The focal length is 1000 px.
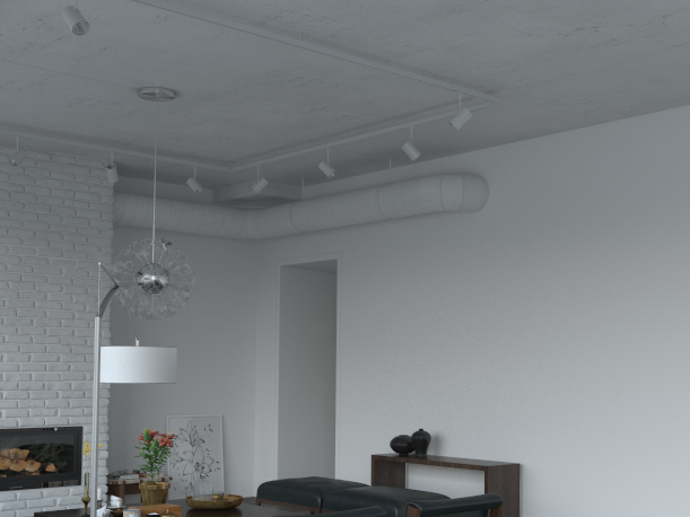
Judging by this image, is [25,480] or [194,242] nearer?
[25,480]

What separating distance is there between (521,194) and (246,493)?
459 cm

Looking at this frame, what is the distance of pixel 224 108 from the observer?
24.1 ft

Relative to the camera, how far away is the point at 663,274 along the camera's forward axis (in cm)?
702

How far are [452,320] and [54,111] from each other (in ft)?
11.8

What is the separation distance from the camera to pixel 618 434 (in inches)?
283

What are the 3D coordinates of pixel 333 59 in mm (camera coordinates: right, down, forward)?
(-65, -1203, 6153)

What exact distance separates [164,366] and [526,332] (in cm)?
341

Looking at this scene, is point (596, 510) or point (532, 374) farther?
point (532, 374)

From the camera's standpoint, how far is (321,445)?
1074 centimetres

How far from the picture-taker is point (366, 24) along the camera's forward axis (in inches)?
218

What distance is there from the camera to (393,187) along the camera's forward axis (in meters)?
8.67

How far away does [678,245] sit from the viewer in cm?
695

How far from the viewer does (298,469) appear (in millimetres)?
10522

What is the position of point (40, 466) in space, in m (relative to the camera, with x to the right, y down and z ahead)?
(-2.59, 1.77, 8.57)

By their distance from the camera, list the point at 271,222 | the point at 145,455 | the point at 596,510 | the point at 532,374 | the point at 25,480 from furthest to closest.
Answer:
the point at 271,222
the point at 25,480
the point at 532,374
the point at 596,510
the point at 145,455

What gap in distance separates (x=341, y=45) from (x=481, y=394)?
353 centimetres

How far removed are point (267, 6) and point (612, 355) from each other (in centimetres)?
369

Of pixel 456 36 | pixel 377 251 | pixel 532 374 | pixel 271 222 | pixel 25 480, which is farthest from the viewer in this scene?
pixel 271 222

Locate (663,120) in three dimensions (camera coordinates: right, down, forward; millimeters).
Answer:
(2283, -992, 7137)

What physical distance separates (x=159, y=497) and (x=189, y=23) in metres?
3.06

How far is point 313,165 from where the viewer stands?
9.28m

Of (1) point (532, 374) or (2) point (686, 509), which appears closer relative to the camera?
(2) point (686, 509)
